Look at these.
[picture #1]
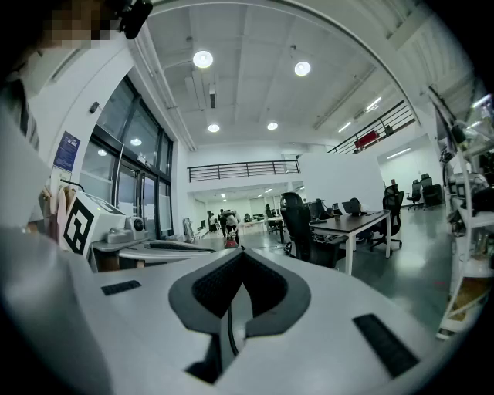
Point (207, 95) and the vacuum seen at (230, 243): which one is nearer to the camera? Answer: vacuum seen at (230, 243)
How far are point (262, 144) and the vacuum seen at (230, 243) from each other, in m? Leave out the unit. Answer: 6.07
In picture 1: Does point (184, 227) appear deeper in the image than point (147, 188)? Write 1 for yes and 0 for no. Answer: 1
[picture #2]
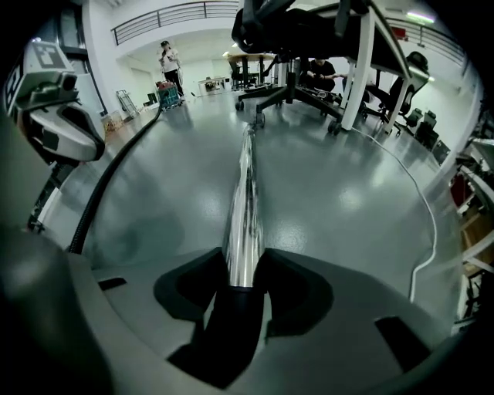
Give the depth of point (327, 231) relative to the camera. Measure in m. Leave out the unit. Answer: 0.19
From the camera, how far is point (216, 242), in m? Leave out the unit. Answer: 0.20
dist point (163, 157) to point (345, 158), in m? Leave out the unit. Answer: 0.69
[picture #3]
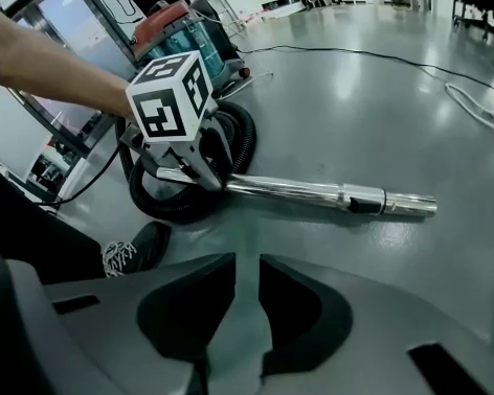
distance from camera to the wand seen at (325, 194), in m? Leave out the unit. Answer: 0.24
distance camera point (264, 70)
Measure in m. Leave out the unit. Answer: 0.62
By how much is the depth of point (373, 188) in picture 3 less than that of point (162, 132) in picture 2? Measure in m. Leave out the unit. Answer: 0.43
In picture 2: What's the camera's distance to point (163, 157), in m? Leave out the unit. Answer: 0.41
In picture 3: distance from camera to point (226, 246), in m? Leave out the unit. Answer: 0.31
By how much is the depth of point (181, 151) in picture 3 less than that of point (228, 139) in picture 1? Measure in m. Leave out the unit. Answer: 6.07
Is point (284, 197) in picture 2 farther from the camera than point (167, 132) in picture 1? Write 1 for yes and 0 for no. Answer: 0
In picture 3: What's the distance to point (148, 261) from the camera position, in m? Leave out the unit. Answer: 0.33
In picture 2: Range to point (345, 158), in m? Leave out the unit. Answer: 0.34
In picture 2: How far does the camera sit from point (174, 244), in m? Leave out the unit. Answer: 0.20
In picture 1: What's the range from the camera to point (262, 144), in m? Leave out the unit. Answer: 6.78
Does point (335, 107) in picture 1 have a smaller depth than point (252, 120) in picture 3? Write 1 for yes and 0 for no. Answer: 0
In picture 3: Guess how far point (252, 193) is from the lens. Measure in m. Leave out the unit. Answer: 0.28
